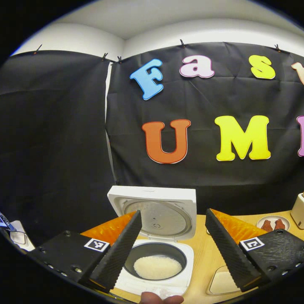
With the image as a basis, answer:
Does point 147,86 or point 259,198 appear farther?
point 147,86

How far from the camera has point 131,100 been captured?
938 millimetres

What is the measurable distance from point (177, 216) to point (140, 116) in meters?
0.788

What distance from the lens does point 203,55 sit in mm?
661

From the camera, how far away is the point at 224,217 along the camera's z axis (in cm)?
10.8

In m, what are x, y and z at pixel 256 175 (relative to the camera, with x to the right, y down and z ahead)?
(0.607, 0.163, 0.608)

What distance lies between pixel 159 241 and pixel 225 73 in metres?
1.069

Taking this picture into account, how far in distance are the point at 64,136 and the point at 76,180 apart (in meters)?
0.332

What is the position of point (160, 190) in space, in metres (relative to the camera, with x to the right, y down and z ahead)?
(0.018, 0.101, 0.299)

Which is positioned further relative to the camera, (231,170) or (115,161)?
(115,161)

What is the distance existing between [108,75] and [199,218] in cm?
139.0

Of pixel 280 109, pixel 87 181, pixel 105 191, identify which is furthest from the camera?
pixel 105 191

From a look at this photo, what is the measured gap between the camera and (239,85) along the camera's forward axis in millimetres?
614

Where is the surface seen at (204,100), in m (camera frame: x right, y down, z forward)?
(0.306, -0.362, 0.727)

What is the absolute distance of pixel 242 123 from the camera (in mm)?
645

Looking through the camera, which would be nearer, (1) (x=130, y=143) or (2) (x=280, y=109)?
(2) (x=280, y=109)

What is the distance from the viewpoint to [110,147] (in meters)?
1.015

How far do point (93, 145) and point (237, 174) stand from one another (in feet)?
3.221

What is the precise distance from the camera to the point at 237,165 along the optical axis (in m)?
0.676

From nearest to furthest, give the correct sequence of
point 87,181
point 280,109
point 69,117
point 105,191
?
point 280,109 < point 69,117 < point 87,181 < point 105,191

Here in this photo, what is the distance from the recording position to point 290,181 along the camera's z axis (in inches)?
18.86

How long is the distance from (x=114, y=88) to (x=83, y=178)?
0.810 metres

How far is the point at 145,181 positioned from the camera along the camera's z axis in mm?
916
